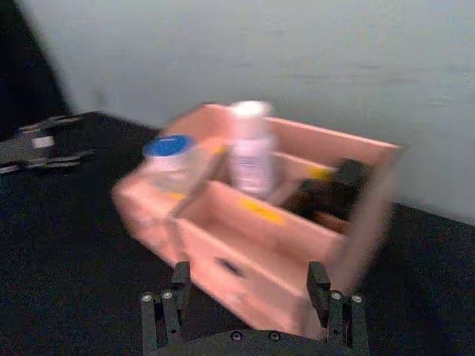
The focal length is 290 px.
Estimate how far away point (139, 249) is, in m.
0.404
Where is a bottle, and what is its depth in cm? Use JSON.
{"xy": [253, 142], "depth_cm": 27.7}
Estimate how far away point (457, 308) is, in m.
0.282
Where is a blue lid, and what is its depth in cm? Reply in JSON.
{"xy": [174, 144], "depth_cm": 33.3}
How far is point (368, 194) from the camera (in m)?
0.239
